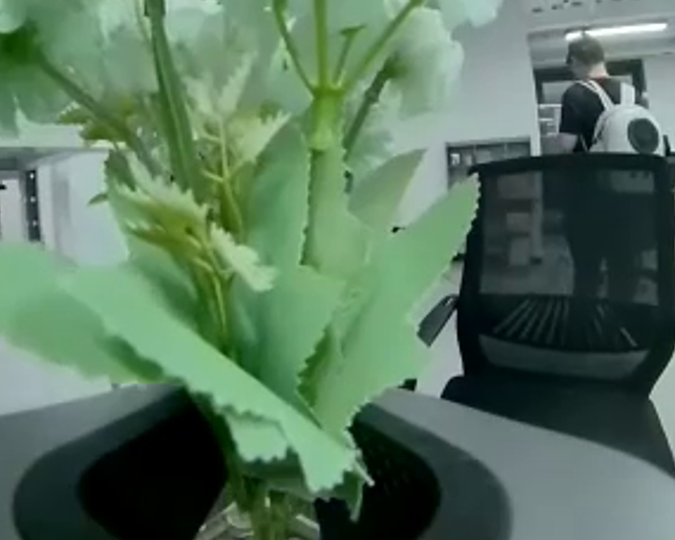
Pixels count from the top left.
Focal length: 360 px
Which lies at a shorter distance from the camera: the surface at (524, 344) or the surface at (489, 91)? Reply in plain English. Going with the surface at (524, 344).
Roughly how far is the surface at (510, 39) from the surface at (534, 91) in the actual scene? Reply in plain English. About 2 ft.
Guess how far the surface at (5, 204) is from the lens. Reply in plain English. It's roughly 10 ft from the lens.
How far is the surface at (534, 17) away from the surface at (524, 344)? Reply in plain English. About 15 ft.
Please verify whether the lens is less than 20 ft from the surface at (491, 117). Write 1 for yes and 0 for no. 1
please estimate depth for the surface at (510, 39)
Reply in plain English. Somewhere near 11 ft.
